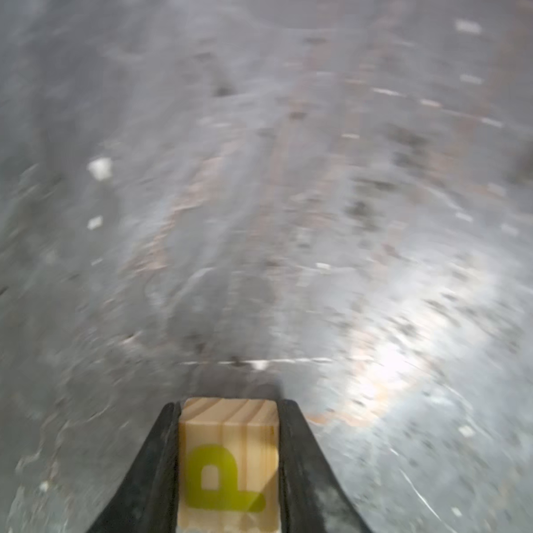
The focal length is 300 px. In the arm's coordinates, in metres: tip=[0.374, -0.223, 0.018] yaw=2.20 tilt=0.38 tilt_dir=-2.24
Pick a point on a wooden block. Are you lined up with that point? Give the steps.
Wooden block: pixel (227, 430)
Where the gripper would land: (230, 422)
Offset right in the picture ≈ 0.001 m
Offset up in the picture ≈ 0.007 m, after correcting for the viewing angle (in raw pixels, the point is below the landing spot)
Picture right, in the arm's axes = (cos(yaw), sin(yaw)) = (cos(2.20), sin(2.20)) = (-0.589, 0.808)
Picture up, in the arm's axes = (-sin(yaw), cos(yaw)) = (-0.808, -0.589)
Move = offset right * picture right + offset up * picture up = 0.001 * (-0.589, 0.808) + 0.007 * (-0.808, -0.589) = (-0.006, -0.003) m
Goal = tip + move = (0.374, -0.223) + (-0.006, -0.003) = (0.368, -0.226) m
Distance to move = sqrt((-0.006)^2 + (-0.003)^2) = 0.007 m
Lined up (within 0.02 m)? 0.007 < 0.02, so yes
